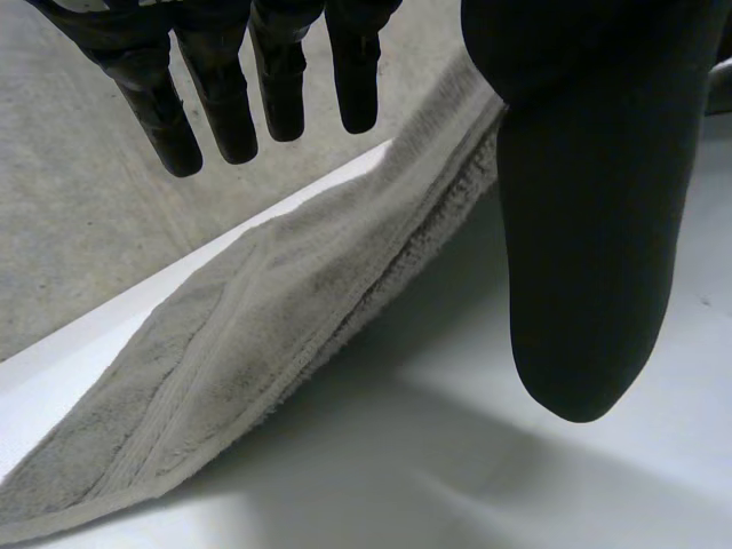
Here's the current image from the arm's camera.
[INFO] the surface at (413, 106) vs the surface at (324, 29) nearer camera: The surface at (324, 29).
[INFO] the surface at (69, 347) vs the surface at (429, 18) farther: The surface at (429, 18).
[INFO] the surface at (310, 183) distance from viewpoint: 67.7cm.
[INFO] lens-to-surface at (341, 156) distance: 70.4cm.
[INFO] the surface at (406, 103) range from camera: 76.9cm.
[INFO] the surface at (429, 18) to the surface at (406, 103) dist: 16.1cm.
